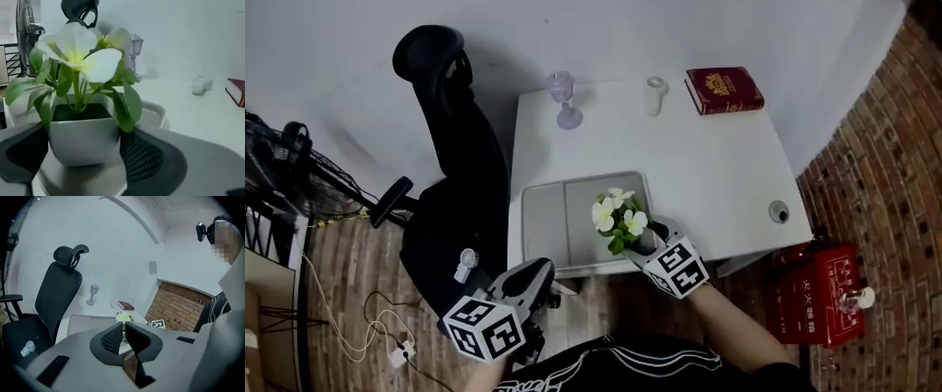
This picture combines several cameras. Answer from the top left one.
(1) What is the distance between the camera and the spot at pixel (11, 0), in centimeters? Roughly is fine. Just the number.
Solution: 156
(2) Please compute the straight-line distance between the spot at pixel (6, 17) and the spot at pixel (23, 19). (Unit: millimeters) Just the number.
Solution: 4191
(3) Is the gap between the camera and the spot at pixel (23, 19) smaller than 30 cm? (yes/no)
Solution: no
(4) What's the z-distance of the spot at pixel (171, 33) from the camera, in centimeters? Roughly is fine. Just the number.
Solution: 45
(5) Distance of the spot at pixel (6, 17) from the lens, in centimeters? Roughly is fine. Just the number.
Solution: 187
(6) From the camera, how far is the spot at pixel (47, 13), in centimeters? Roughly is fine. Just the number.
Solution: 92
